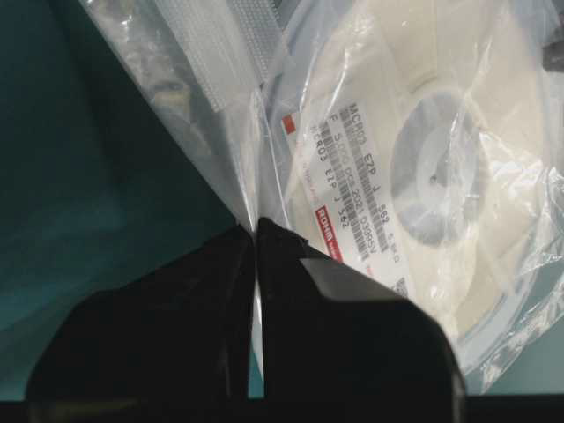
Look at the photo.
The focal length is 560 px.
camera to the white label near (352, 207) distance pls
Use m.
About 0.190m.

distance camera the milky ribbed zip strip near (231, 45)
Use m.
About 0.167m.

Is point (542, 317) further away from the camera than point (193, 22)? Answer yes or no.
Yes.

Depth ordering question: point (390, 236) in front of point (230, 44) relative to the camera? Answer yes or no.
No.

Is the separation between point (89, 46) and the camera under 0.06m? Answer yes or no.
No.

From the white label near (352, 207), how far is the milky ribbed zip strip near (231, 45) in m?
About 0.067m.

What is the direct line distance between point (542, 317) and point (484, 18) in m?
About 0.155m.

